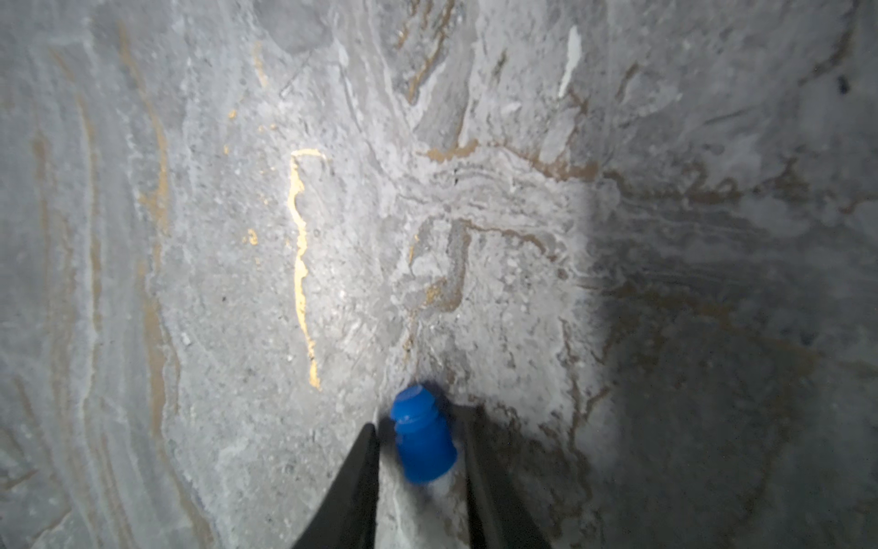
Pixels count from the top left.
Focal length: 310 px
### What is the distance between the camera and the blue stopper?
0.09 meters

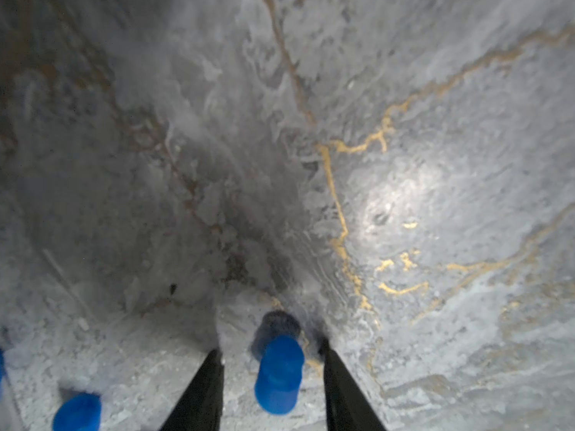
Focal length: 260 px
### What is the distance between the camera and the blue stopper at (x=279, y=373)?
0.09 meters

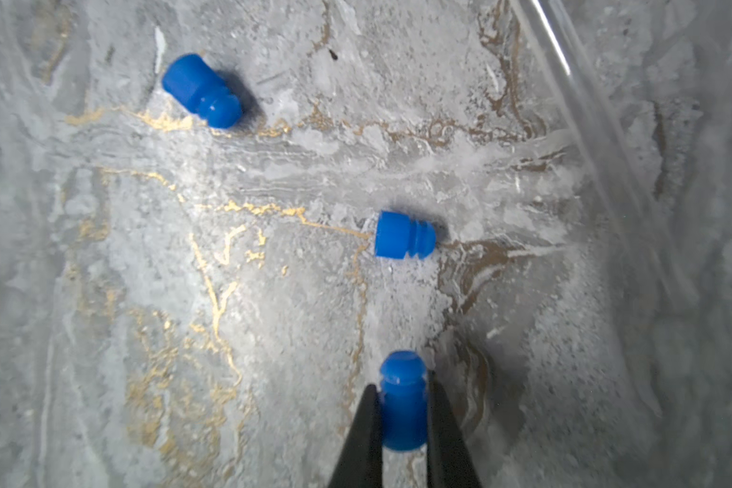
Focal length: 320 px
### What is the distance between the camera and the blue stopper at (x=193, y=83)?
0.10 meters

